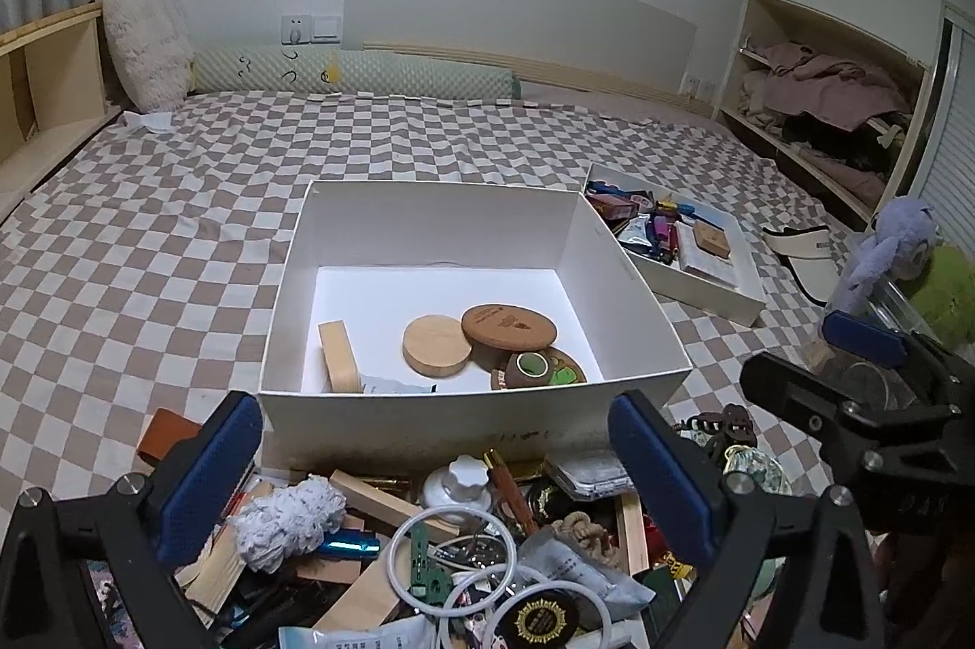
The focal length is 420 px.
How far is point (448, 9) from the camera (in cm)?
99.8
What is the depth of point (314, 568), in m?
0.220
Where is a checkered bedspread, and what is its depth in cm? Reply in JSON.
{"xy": [123, 295], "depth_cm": 39.4}
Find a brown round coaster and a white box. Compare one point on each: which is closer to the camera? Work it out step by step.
Brown round coaster: at (512, 329), depth ≈ 39.8 cm
White box: at (380, 255), depth ≈ 48.6 cm
Compare the depths: 39.8 < 48.6
Answer: brown round coaster
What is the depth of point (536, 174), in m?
0.740
